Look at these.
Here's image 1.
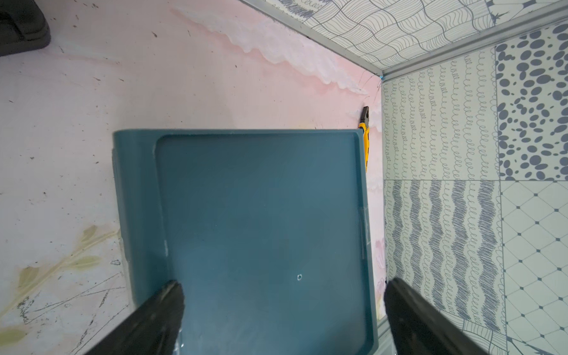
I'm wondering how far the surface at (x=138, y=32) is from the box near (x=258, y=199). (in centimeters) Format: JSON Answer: {"value_cm": 29.7}
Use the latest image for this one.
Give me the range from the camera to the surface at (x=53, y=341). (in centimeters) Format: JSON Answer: {"value_cm": 23.4}
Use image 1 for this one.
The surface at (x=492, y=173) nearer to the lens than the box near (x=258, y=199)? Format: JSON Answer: {"value": false}
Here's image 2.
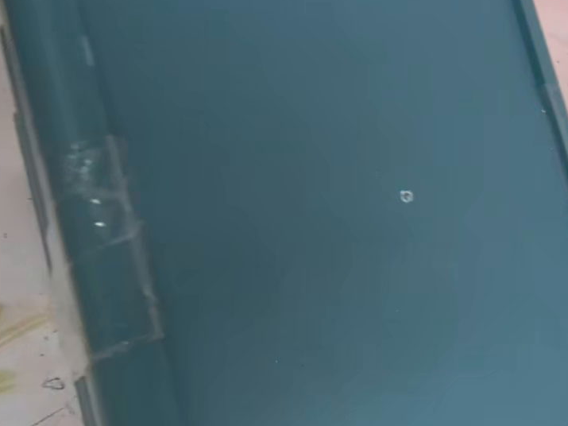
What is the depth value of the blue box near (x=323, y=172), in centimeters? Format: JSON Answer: {"value_cm": 16.6}
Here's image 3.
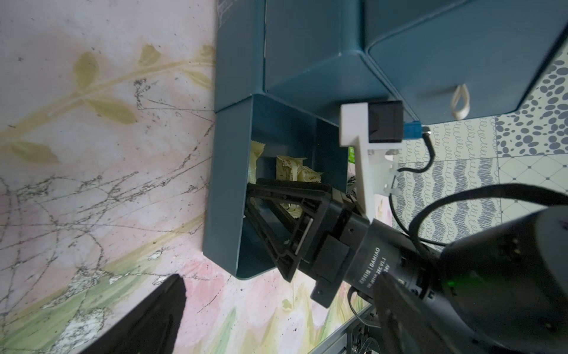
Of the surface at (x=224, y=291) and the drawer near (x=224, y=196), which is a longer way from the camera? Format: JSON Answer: {"value": "surface at (x=224, y=291)"}
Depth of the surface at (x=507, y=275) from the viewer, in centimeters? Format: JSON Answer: {"value_cm": 10.1}
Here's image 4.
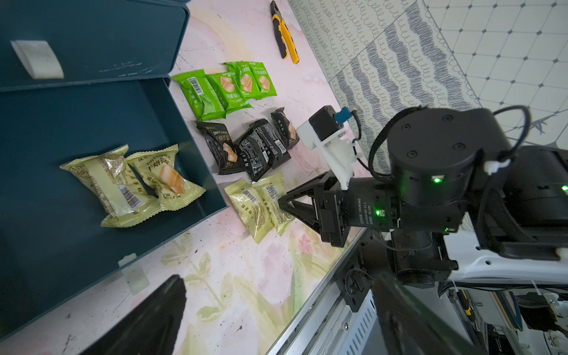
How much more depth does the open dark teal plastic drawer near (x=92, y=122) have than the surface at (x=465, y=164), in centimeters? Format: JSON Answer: {"value_cm": 7.4}
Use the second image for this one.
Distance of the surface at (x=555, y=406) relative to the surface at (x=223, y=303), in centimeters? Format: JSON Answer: {"value_cm": 12.1}
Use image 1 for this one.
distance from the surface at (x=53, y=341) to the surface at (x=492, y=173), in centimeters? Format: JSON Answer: {"value_cm": 84.9}
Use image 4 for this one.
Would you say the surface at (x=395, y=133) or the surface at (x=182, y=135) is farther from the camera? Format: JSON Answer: {"value": "surface at (x=182, y=135)"}
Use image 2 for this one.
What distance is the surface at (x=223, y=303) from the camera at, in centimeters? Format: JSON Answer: {"value_cm": 14.8}
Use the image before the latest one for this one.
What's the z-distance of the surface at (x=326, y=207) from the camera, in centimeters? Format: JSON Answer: {"value_cm": 14.4}
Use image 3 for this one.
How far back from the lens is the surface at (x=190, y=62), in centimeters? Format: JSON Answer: {"value_cm": 19.2}
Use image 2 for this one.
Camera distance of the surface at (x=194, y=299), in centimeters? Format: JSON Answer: {"value_cm": 14.6}
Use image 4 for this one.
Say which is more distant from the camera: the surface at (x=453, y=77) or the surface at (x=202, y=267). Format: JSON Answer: {"value": "surface at (x=453, y=77)"}
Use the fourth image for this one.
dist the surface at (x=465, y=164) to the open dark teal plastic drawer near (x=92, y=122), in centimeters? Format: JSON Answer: {"value_cm": 34.8}
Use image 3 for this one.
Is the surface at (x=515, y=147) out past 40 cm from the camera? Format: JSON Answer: {"value": true}
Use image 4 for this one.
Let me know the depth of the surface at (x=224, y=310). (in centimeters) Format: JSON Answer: {"value_cm": 23.7}
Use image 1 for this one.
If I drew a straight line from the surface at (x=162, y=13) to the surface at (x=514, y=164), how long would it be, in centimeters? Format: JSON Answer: {"value_cm": 77.5}
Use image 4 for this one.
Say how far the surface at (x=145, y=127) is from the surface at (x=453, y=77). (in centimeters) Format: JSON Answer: {"value_cm": 64.8}
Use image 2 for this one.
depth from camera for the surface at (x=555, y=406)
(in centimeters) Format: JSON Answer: {"value_cm": 17.3}
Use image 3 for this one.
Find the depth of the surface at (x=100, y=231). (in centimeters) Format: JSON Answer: {"value_cm": 14.1}
